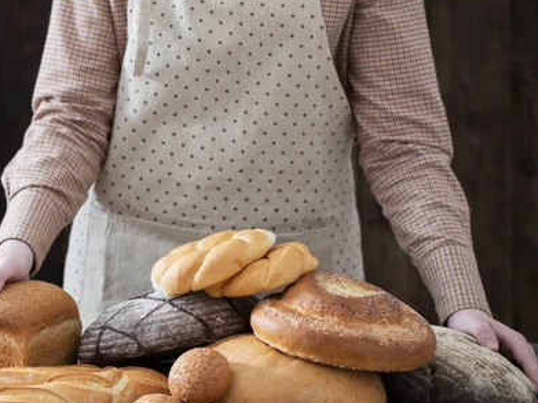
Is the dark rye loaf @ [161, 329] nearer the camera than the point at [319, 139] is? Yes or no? yes
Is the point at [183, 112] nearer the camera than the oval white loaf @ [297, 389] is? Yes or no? no
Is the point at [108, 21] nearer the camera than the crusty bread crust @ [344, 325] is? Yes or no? no
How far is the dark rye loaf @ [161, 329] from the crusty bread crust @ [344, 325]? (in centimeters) 21.6 centimeters
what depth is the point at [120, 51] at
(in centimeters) 194.8 centimeters
